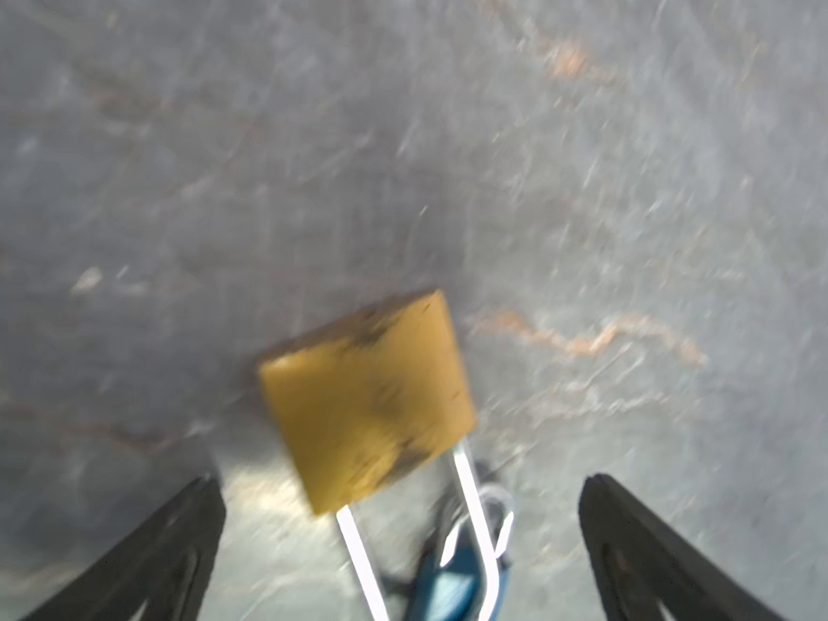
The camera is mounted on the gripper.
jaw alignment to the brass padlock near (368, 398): left: 0.6 centimetres and up: 1.7 centimetres
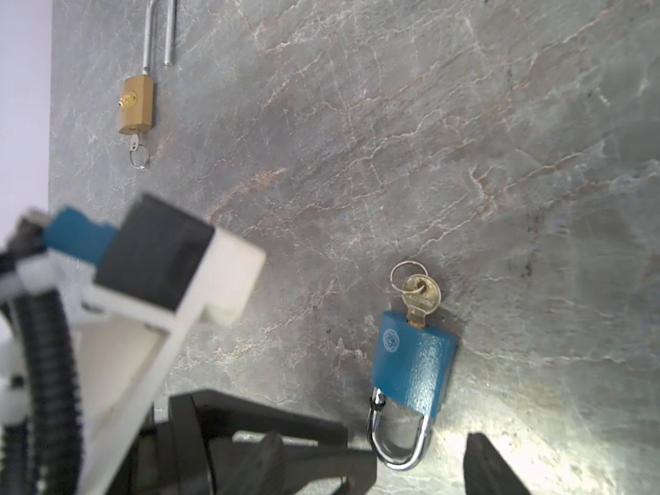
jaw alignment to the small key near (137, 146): left: 24.1 centimetres and up: 2.7 centimetres
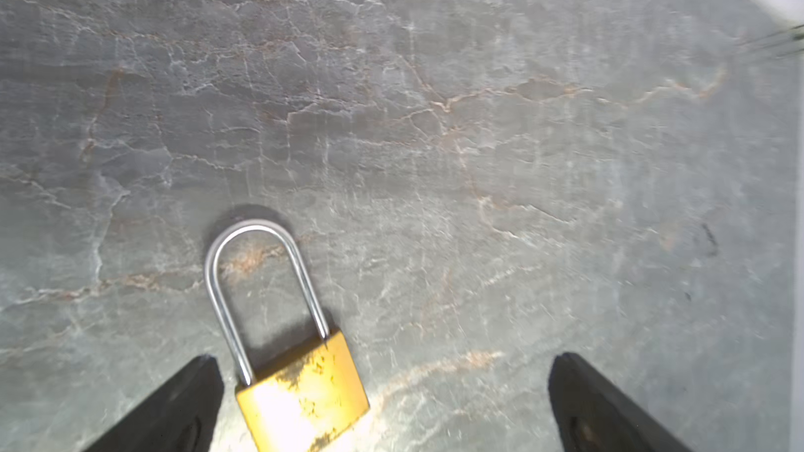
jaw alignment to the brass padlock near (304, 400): left: 3.6 centimetres and down: 8.0 centimetres
